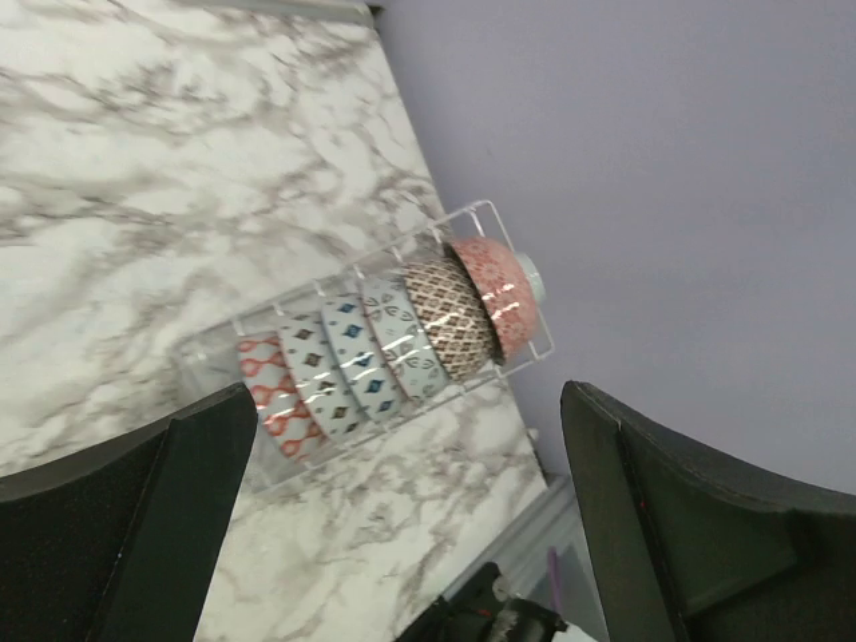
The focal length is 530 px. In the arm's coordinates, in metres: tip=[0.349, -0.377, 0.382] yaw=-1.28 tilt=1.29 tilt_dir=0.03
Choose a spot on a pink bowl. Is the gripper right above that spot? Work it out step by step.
Pink bowl: pixel (503, 284)
Where the gripper would land: (101, 460)
Offset right in the picture ≈ 0.195 m
Offset up in the picture ≈ 0.125 m
Picture right, in the arm's axes = (cos(yaw), sin(yaw)) = (cos(-1.28), sin(-1.28)) = (0.287, -0.958)
Picture up, in the arm's axes = (-sin(yaw), cos(yaw)) = (0.958, 0.287)
Move = offset right * picture right + offset up * picture up = 0.195 * (0.287, -0.958) + 0.125 * (0.958, 0.287) = (0.176, -0.151) m
Target = tip + move = (0.349, -0.377) + (0.176, -0.151) = (0.525, -0.528) m
Length of the move = sqrt(0.176^2 + (-0.151)^2) = 0.232 m
Lined up (within 0.02 m)? 0.232 >= 0.02, so no
